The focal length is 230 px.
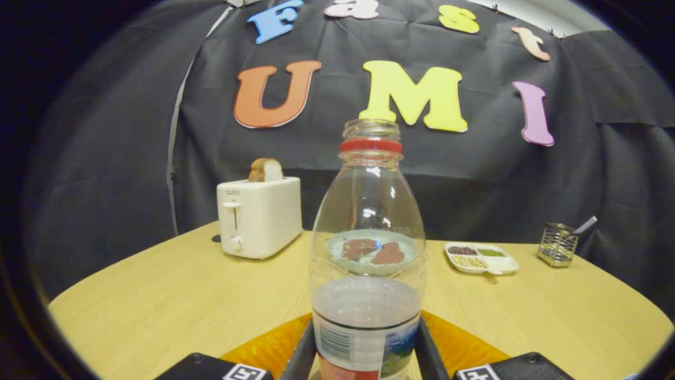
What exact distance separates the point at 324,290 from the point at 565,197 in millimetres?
1020

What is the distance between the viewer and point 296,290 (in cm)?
31.1

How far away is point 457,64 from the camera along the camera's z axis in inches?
26.40

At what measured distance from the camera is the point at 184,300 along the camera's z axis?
25.2 centimetres

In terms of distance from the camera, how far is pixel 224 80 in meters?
0.746

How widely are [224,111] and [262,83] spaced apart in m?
0.176

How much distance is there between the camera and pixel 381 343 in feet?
0.275

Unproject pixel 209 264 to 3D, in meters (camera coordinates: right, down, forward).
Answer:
(-0.244, 0.145, 0.369)

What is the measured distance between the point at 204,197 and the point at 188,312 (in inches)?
23.78

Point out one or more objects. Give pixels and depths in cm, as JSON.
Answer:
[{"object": "toaster", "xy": [258, 216], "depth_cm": 40.6}, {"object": "bottle", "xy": [366, 280], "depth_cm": 9.1}]

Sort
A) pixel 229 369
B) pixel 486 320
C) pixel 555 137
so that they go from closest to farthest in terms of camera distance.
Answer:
pixel 229 369 < pixel 486 320 < pixel 555 137

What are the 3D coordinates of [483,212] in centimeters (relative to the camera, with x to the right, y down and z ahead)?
(46.2, 6.7, 64.4)

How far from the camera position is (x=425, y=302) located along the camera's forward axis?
278mm

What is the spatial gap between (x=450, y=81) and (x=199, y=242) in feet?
3.024

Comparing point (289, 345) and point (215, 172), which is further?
point (215, 172)

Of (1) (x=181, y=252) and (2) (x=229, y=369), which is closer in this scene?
(2) (x=229, y=369)

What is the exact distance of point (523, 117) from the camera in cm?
61.6

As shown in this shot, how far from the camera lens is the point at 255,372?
5.9 centimetres
